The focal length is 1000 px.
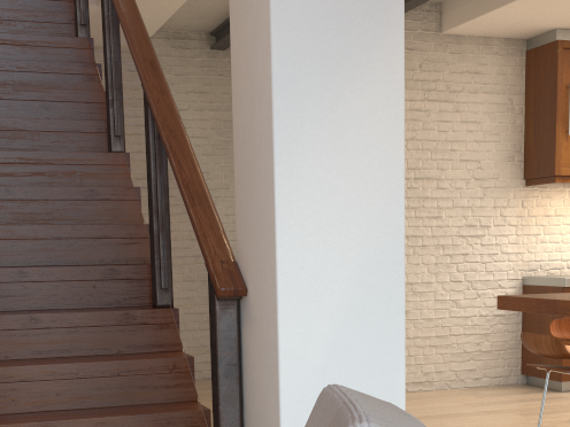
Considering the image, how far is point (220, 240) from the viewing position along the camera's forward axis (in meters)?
3.67

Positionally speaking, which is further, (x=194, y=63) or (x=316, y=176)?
(x=194, y=63)

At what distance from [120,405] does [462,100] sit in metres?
4.95

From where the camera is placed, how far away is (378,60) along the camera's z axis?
3.32m

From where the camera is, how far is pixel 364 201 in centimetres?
328

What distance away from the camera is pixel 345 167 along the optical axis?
3.27 m

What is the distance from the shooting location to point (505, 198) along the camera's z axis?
27.4 feet

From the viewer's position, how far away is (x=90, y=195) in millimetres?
5094

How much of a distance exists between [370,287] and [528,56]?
5.61 meters

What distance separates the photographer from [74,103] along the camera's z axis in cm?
584

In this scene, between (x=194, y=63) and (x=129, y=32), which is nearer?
(x=129, y=32)

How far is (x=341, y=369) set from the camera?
3.24 metres

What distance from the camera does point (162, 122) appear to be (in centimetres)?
428

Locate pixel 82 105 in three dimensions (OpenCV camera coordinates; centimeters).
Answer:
(-112, -58, 585)

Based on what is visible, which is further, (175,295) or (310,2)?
(175,295)

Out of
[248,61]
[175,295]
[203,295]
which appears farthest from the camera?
[175,295]

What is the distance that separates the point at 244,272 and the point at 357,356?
53 cm

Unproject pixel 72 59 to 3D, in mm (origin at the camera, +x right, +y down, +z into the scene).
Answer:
(-1261, -893, 6346)

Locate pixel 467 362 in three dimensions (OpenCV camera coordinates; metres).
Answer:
(1.51, 1.21, 8.20)

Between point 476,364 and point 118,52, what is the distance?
428 centimetres

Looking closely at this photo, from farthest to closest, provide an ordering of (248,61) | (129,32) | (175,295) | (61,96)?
(61,96) > (129,32) > (175,295) > (248,61)

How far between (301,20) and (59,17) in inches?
145

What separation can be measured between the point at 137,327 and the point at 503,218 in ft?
15.4
